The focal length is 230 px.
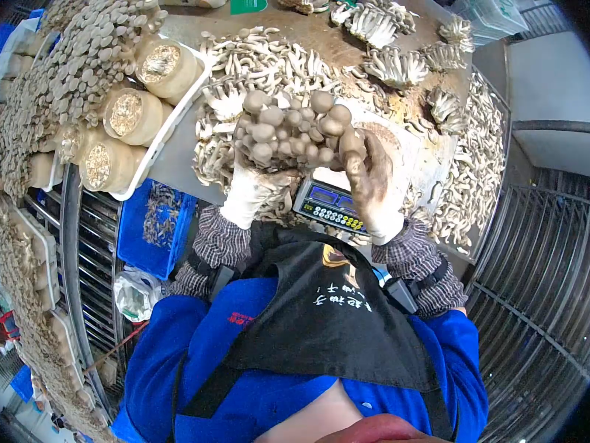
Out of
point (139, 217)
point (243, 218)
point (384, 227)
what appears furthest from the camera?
point (139, 217)

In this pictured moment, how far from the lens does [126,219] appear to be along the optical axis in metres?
1.089

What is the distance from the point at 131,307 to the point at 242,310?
1.301 metres

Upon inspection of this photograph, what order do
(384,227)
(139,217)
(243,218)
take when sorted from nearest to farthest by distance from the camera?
(384,227) < (243,218) < (139,217)

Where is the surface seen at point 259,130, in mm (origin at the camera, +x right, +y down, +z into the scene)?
(-38, -99, 229)

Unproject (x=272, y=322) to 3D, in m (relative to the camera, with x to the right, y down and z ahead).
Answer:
(-0.024, 0.113, 0.233)

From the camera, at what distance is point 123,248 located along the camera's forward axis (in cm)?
112.6

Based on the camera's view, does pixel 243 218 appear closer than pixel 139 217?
Yes

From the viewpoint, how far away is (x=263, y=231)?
1.873ft

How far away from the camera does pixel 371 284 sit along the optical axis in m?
0.353

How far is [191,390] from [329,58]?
755 millimetres

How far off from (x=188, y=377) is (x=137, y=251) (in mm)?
1480

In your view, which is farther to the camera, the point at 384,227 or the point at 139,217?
the point at 139,217

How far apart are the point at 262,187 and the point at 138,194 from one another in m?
1.240

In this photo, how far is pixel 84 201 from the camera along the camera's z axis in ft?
3.507

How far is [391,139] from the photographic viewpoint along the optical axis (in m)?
0.492

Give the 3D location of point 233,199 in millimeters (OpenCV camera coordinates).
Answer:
(-97, -34, 347)

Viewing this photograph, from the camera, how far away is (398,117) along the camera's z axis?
58.4 centimetres

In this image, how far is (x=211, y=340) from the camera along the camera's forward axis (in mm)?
206

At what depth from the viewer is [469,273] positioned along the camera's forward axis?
1.741 m

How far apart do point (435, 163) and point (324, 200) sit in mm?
424

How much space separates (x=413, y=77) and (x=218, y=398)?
722 millimetres
